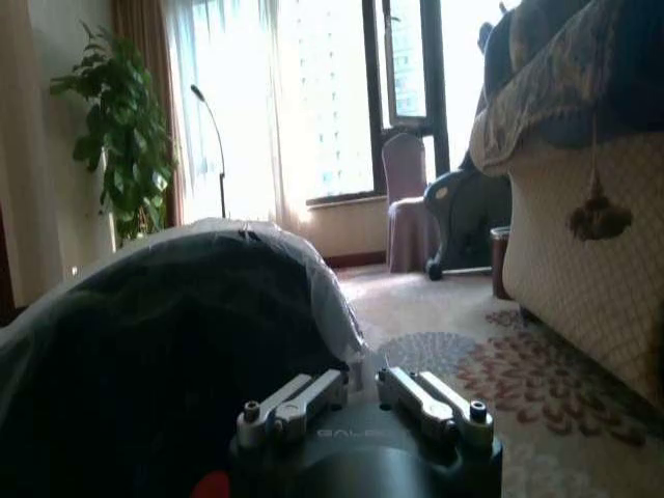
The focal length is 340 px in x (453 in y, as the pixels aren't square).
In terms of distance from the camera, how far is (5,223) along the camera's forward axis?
101.08 inches

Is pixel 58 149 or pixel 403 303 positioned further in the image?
pixel 58 149

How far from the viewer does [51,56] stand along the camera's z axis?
262.1 cm

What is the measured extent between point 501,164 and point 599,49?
0.49 meters

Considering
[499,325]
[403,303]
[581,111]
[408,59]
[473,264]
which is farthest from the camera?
[408,59]

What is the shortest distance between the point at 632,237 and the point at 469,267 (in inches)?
65.22

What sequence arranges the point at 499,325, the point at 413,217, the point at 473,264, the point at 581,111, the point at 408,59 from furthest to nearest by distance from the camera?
the point at 408,59
the point at 413,217
the point at 473,264
the point at 499,325
the point at 581,111

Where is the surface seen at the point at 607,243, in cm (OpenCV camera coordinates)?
(60.4, -1.9, 74.4)

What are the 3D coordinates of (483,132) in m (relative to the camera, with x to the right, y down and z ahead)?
(0.536, -0.332, 1.212)

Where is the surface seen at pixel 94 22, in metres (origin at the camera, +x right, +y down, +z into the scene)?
(-2.177, -1.580, 3.033)

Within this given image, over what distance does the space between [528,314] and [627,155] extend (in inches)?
30.02

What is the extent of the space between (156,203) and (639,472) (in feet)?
9.74

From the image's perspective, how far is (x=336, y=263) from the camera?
10.610 ft

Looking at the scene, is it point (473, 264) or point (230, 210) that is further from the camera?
point (230, 210)

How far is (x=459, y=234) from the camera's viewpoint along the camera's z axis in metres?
2.31

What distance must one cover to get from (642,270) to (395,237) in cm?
201.8

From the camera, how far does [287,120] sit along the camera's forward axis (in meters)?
3.22

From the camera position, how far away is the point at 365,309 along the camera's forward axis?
5.682ft

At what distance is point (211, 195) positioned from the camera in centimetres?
341.0

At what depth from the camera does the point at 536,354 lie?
104.2 centimetres

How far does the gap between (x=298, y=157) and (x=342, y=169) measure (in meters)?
0.45

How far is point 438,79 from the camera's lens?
315.6 cm

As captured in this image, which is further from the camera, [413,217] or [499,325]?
[413,217]
